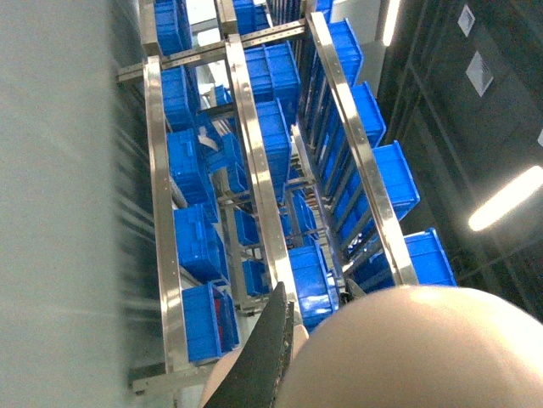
In the actual world, point [310, 260] is how far from point [256, 357] (feet)? Number only. 5.3
Which is the far one, point [333, 345] or point [273, 98]? point [273, 98]
How much distance separates the camera from point [263, 172] (feet)? Number only. 6.0
So is point [265, 56] further from the camera than 4 ft, would you say? Yes.
Which would the camera see as farther away: point [310, 260] or point [256, 357]? point [310, 260]
Can you measure point [265, 56] to point [229, 55] (feet)? Number only. 0.7
Please report the distance between the lens and point [229, 55]. (in feet) Number only. 7.1
what is distance between point [273, 98] and point [333, 345]
(in feet) Number only. 7.3
